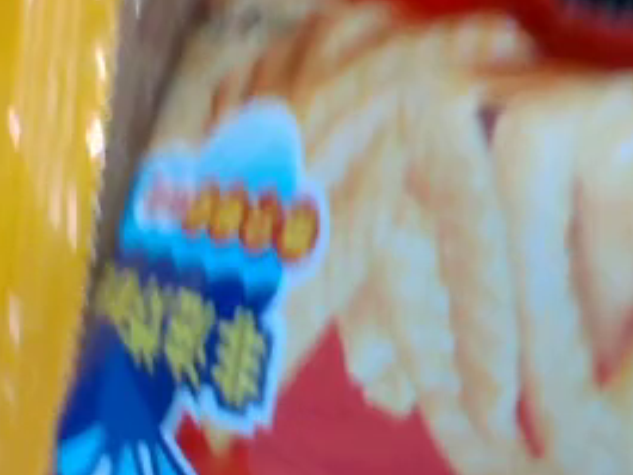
- Which is the far one, the surface at column 185, row 435 or the surface at column 474, row 268? Tell me briefly.
- Looks like the surface at column 185, row 435.
- In the actual world, the surface at column 474, row 268 is how far from the surface at column 199, row 206? Tell me briefly.
- Close to 0.035 m.
- What depth does the camera see the surface at column 199, row 206 at? Answer in a sentence.
- That's 0.144 m.
